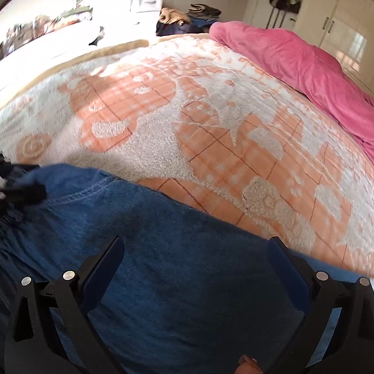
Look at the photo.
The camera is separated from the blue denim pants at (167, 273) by 115 mm.
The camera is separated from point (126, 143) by 188 mm.
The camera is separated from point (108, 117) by 208 mm.
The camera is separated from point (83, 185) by 127 mm.
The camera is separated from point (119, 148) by 183 mm.
